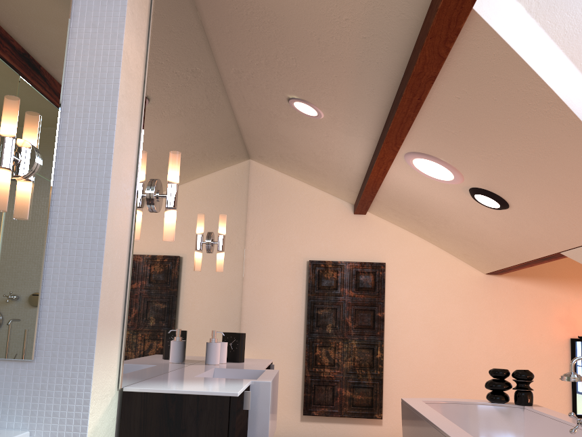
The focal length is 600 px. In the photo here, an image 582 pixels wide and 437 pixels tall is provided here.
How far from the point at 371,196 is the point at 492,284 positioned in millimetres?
1437

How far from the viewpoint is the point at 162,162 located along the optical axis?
7.43 ft

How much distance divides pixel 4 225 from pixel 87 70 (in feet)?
1.72

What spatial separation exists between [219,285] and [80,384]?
217 centimetres

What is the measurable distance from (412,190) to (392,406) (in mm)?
1948

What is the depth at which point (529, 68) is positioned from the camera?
82.5 inches

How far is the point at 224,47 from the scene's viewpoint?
318 cm

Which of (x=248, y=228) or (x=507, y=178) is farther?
(x=248, y=228)

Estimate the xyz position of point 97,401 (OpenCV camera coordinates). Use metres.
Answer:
(-0.55, 0.52, 1.67)

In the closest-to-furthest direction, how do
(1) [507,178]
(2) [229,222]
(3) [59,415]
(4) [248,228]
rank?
(3) [59,415] < (1) [507,178] < (2) [229,222] < (4) [248,228]

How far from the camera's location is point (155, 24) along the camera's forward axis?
2.15 metres

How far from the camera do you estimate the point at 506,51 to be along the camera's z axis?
6.80 feet

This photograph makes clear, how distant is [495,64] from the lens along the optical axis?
2.17 meters

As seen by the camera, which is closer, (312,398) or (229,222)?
(229,222)

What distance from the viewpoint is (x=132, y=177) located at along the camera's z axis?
6.37 feet

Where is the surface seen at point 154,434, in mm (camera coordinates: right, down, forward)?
(-427, 676, 1833)

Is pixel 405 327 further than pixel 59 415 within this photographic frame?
Yes

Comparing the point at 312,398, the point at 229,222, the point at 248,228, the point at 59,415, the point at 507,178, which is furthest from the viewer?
the point at 248,228

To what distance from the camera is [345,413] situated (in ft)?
16.0

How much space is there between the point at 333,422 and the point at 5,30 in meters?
4.00

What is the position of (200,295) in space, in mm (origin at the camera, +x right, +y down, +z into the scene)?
(-478, 408, 3141)

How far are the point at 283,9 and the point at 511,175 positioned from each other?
1.36m

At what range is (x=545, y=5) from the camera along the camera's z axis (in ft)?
6.95
